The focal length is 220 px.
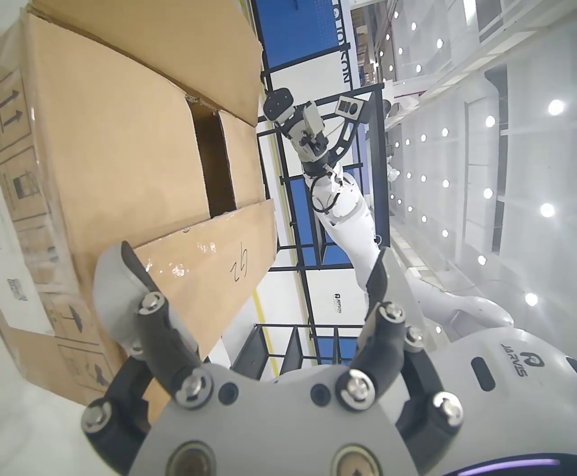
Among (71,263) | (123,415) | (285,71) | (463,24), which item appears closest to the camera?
(123,415)

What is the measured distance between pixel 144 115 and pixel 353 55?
11.101 feet

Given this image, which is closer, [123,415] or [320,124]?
[123,415]

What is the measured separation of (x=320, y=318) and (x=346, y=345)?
24.20 inches

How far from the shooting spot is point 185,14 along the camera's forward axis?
6.30 inches

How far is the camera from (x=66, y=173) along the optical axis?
95mm

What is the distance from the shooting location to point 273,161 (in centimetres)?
310.4

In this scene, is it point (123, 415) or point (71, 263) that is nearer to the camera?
point (123, 415)

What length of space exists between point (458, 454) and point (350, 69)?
3320 millimetres

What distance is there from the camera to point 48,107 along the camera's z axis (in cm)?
8.6

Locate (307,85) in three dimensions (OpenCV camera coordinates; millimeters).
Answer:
(408, -1993, 2689)

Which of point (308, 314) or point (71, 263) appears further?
point (308, 314)

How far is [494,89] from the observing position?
3832 millimetres

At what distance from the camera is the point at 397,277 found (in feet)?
0.325

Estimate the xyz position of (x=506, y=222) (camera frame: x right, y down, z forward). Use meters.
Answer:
(5.043, -0.426, 4.382)

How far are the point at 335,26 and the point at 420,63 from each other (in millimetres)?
3203

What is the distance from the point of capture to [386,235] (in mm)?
1058

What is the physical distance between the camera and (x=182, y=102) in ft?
0.601

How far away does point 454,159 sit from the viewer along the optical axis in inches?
180.44

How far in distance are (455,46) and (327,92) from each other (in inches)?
140.29

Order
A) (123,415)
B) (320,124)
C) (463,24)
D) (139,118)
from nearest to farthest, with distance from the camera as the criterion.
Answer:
(123,415)
(139,118)
(320,124)
(463,24)

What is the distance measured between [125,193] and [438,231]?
667.3cm

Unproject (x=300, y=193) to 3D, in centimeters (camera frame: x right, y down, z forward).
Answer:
(37.1, -71.7, 318.2)
